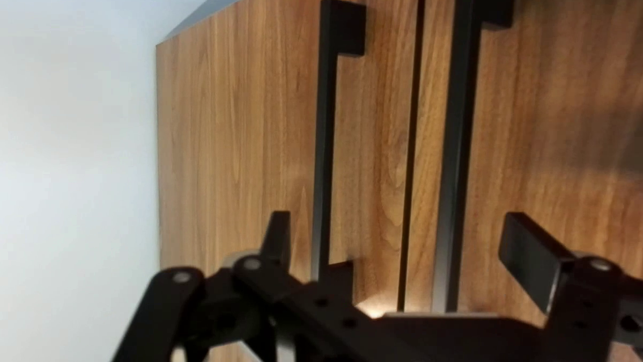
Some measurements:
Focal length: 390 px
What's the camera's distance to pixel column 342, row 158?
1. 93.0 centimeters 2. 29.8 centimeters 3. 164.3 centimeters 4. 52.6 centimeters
2. 29.8 centimeters

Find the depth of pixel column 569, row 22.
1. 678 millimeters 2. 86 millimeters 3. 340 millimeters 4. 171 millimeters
4. 171 millimeters

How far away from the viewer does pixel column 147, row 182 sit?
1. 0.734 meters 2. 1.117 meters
1. 0.734 meters

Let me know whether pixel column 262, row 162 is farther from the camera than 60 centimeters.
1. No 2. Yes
1. No

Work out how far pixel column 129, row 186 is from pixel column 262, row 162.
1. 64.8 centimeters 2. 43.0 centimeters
2. 43.0 centimeters

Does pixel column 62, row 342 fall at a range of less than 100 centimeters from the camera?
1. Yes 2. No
1. Yes

